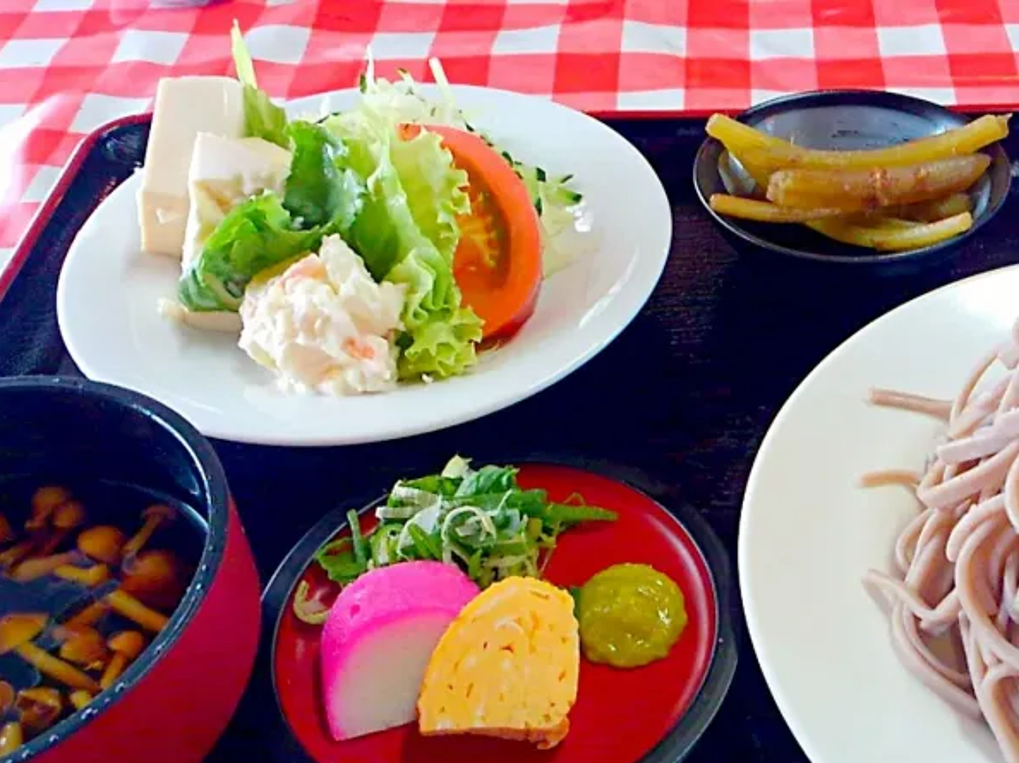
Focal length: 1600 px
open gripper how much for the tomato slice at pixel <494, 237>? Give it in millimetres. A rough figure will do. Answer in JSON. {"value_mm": 26}
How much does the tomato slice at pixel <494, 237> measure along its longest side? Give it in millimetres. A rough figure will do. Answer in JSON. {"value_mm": 62}
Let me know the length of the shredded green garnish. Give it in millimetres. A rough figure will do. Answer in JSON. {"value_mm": 76}
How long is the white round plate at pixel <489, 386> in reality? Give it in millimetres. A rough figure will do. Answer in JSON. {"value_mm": 179}
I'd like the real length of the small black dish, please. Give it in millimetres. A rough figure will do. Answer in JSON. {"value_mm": 106}
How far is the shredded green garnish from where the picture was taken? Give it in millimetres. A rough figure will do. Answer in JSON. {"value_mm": 403}
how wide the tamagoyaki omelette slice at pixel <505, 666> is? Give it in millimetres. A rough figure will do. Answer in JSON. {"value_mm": 35}
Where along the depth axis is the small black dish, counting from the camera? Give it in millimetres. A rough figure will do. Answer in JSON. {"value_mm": 539}
